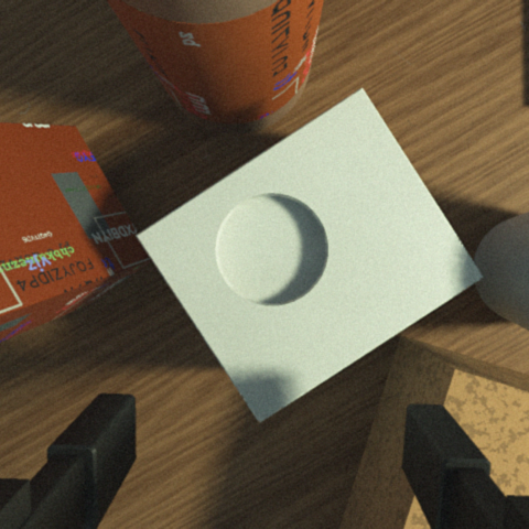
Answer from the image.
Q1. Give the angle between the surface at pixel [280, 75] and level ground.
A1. 90 deg

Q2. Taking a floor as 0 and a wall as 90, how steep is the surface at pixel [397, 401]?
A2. 90 deg

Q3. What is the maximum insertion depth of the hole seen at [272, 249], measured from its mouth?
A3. 7 mm

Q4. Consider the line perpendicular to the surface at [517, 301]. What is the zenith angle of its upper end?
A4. 83 deg

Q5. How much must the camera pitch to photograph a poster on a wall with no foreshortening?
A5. 88 deg

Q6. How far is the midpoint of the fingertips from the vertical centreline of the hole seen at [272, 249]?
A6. 45 mm

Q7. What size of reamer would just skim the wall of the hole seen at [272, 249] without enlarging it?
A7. 35 mm

